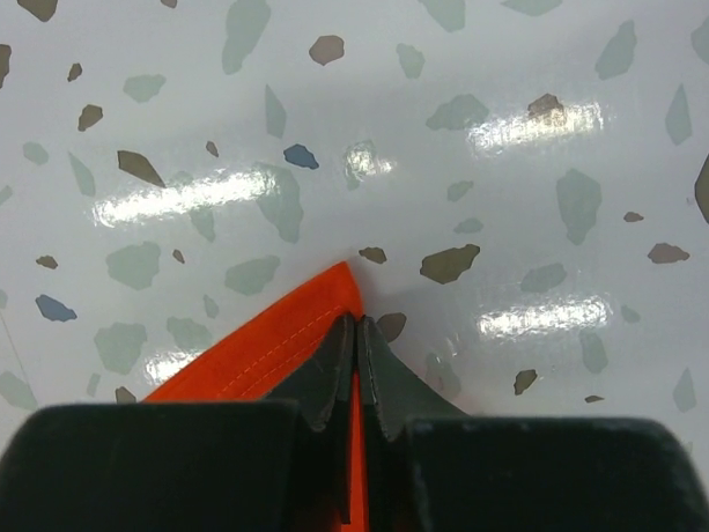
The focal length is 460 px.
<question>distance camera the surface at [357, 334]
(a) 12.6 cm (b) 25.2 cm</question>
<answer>(a)</answer>
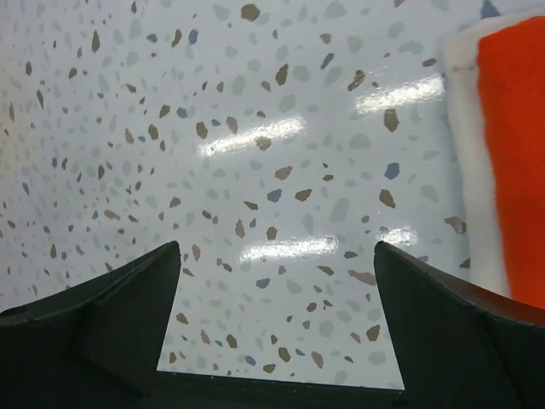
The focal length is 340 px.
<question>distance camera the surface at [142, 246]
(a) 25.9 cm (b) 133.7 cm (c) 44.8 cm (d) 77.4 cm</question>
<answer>(c)</answer>
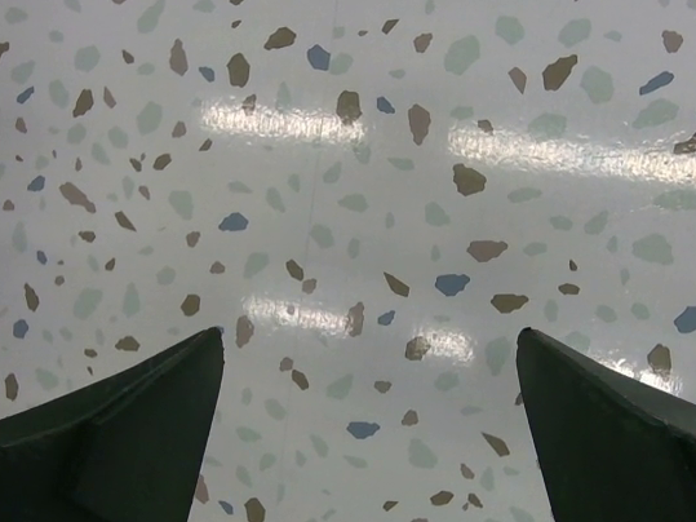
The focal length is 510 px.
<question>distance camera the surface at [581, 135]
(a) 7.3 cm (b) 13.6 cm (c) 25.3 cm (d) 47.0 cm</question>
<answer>(c)</answer>
